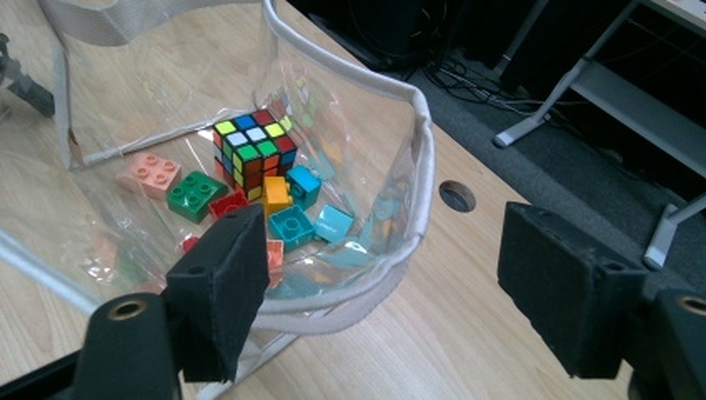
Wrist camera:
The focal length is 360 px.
How long would a straight line from the pink brick at pixel (150, 174) to the green brick at pixel (195, 194) be?
A: 3.0 inches B: 1.7 inches
B
Judging from the image, how far is the spot at (528, 169) from the spot at (195, 107)?
A: 130.0 inches B: 60.9 inches
B
Which has the larger distance to the camera, the spot at (117, 117) or the pink brick at pixel (150, 174)?
A: the spot at (117, 117) B: the pink brick at pixel (150, 174)
A
The spot at (563, 112) vs the green brick at pixel (195, 194), which is nearer the lens?
A: the spot at (563, 112) B: the green brick at pixel (195, 194)
B
In three-dimensional space, how far apart are the spot at (278, 120) and the spot at (473, 369)?
A: 11.3 inches B: 20.1 inches
A
is the spot at (195, 107) behind the spot at (278, 120) depth-wise
A: Yes B: No
A
